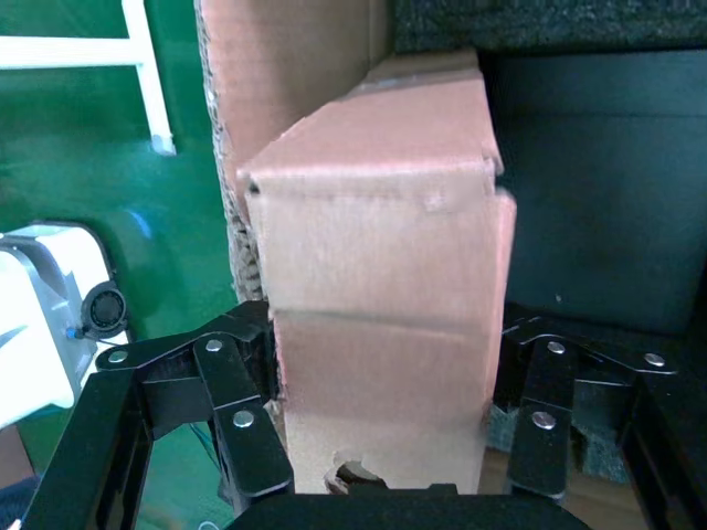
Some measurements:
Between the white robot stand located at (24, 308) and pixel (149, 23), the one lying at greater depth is the white robot stand located at (24, 308).
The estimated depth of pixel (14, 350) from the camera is 1.53 metres.
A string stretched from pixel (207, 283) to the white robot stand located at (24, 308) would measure 0.59 metres.
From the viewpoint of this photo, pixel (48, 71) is 1.51 metres away.
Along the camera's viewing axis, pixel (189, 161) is 1.41 metres out.
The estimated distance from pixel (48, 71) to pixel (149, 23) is 0.50 metres.
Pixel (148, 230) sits 1.62 metres from the camera.
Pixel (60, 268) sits 1.57 metres from the camera.
